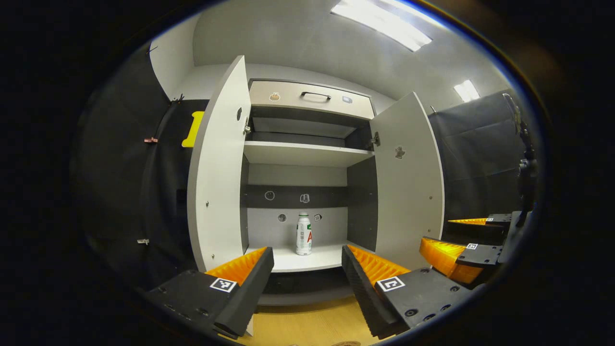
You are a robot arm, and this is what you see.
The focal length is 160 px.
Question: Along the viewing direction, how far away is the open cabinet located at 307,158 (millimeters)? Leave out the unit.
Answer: 650

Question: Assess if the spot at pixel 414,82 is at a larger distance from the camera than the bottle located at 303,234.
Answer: yes

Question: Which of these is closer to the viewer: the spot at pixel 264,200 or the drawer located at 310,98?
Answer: drawer located at 310,98

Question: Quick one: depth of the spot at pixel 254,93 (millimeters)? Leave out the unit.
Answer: 484

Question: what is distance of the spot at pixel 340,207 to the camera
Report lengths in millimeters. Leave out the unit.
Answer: 775

